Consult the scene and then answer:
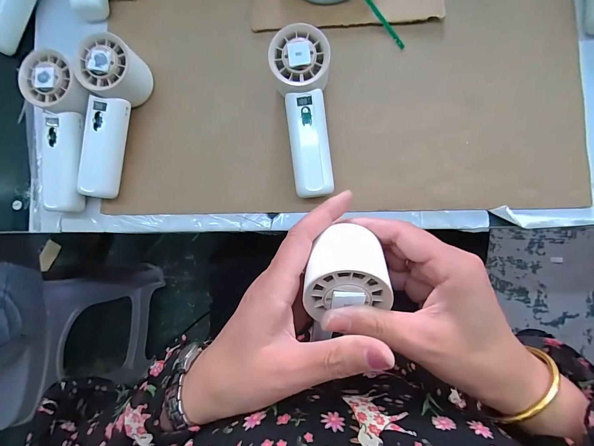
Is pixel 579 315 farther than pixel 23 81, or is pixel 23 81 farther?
pixel 579 315

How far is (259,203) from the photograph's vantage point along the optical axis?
34.6cm

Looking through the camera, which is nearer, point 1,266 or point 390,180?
point 390,180

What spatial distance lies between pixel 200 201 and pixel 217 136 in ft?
0.241

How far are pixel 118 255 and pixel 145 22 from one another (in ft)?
3.014

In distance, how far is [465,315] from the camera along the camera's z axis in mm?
195

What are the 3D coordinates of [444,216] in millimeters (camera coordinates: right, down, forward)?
(150, -6, 327)

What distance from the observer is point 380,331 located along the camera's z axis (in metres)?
0.191

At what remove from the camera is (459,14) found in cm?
34.2

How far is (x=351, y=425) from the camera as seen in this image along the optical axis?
0.187 metres

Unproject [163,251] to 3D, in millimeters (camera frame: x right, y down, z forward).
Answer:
(-457, 99, 1096)

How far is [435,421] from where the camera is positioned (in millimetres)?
193

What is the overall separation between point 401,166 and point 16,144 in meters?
0.437

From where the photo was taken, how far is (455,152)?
32.9cm

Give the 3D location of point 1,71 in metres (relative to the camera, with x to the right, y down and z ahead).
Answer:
(-0.350, -0.180, 0.381)

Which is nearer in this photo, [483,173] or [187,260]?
[483,173]

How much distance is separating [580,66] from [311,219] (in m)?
0.346

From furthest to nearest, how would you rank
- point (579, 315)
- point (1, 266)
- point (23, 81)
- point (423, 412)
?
point (579, 315) → point (1, 266) → point (23, 81) → point (423, 412)

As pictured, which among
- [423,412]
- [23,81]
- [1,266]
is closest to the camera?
[423,412]

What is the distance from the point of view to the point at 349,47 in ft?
1.132

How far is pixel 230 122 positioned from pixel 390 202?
193 millimetres

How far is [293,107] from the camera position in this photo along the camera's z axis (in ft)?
1.022
